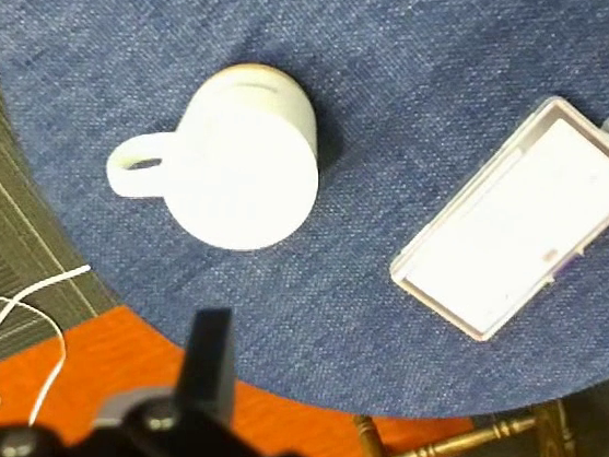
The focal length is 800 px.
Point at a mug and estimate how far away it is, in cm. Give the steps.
Pixel: (230, 167)
Endpoints: (186, 110), (281, 239)
Apparent span = sqrt((281 - 186)**2 + (239 - 110)**2) = 160 px
Physical span ~ 9.1 cm
Depth = focal length * physical span / apparent span = 800 * 9.1 / 160 = 45.5 cm
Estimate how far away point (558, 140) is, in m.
0.527
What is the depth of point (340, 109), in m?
0.544
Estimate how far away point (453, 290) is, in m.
0.583
